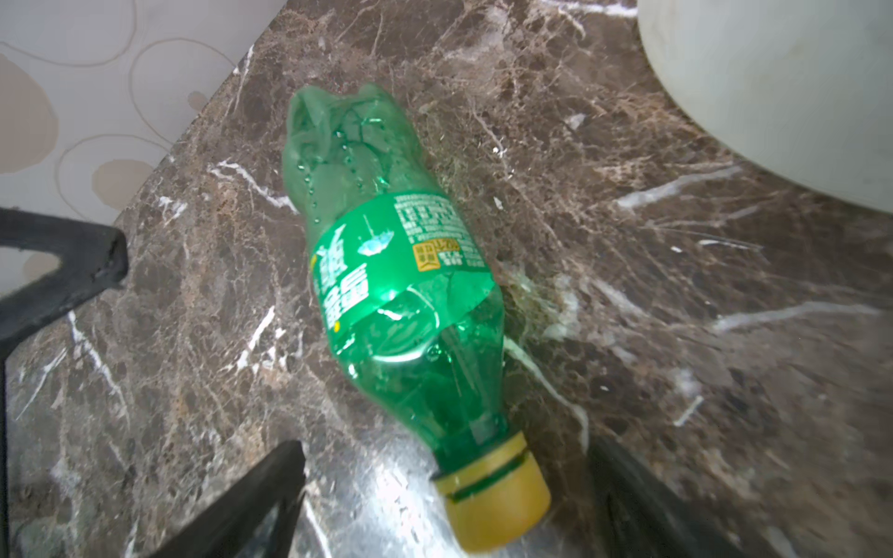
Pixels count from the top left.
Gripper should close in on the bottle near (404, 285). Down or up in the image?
Up.
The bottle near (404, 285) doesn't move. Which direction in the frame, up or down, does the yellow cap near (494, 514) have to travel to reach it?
Up.
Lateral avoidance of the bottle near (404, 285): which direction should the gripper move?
Right.
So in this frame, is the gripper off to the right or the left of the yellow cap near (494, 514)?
Left.
